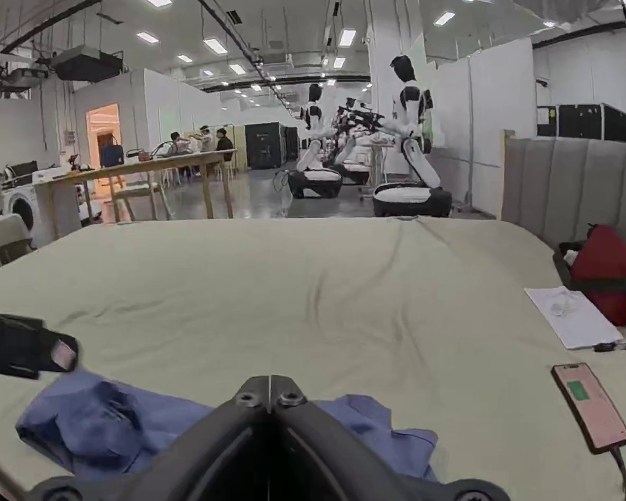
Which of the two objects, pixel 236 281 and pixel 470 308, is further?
pixel 236 281

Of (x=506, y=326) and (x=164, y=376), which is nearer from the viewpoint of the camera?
(x=164, y=376)

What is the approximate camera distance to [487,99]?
251.5cm

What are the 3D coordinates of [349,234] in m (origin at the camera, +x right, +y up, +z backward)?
(0.118, 0.051, -0.970)

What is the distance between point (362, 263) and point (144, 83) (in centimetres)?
742.1

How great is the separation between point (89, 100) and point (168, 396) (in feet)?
28.50

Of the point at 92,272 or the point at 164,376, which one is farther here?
the point at 92,272

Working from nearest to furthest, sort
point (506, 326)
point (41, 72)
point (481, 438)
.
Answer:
point (481, 438), point (506, 326), point (41, 72)

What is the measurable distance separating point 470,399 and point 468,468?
10.3 cm

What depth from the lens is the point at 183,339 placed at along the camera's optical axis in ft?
1.45

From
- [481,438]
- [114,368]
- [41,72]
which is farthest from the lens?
[41,72]

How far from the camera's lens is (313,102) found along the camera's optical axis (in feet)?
11.83

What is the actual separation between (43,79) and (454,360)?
29.859 ft

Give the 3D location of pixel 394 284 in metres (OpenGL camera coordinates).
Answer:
(0.176, -0.071, -0.628)

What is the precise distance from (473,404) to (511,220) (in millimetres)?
974

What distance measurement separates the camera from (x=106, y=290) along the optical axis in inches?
23.44

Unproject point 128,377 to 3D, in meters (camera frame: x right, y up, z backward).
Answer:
(-0.255, -0.182, -0.343)

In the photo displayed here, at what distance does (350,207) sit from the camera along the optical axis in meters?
3.51

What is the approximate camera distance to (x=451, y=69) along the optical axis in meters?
2.99

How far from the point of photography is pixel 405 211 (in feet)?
8.10

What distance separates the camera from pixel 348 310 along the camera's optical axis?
1.751ft

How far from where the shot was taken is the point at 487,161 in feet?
8.97

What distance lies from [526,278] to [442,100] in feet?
11.80
